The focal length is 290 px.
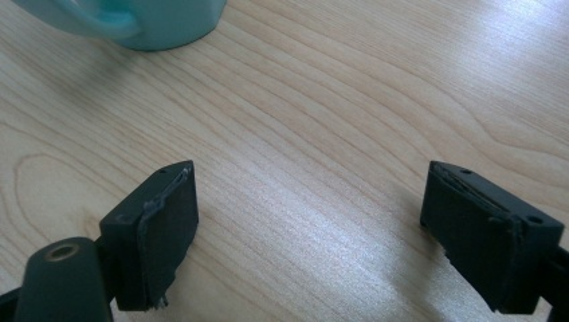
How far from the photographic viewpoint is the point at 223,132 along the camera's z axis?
4.78 inches

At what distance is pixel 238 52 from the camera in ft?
0.47

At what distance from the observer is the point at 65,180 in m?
0.11

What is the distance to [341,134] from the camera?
0.396ft

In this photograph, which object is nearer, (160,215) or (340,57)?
(160,215)

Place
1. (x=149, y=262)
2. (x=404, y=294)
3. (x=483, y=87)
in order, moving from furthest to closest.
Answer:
(x=483, y=87) → (x=404, y=294) → (x=149, y=262)

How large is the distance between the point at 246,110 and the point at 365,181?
0.06 metres

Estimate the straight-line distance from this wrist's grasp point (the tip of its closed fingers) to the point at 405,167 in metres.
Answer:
0.04

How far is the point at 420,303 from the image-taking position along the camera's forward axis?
91 millimetres

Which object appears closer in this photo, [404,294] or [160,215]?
[160,215]

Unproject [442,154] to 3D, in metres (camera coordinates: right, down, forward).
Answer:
(0.063, -0.002, 0.116)

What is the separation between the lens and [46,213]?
4.15 inches

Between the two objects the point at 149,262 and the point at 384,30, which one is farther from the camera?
the point at 384,30

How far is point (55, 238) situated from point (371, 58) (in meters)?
0.15

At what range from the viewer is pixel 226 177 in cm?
11.2

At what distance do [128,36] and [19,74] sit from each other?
0.190 feet

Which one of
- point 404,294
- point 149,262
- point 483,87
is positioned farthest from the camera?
point 483,87

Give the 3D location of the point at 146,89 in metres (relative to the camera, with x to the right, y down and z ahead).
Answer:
(-0.063, -0.033, 0.133)

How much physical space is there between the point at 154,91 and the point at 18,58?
76 millimetres

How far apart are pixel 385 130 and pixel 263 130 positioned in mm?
51

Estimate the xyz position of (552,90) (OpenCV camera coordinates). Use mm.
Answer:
(121, -32, 131)

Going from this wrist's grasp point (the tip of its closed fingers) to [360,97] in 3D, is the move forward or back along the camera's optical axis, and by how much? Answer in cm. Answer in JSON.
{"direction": "forward", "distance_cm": 1.8}

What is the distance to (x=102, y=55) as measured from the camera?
14.4cm

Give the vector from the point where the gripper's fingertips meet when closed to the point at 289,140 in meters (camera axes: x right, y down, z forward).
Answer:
(-0.007, -0.015, 0.007)

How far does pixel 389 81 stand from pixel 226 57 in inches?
3.11

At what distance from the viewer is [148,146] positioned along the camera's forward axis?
4.66 inches

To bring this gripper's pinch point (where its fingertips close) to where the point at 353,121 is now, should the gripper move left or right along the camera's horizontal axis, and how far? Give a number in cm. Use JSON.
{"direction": "right", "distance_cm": 2.1}
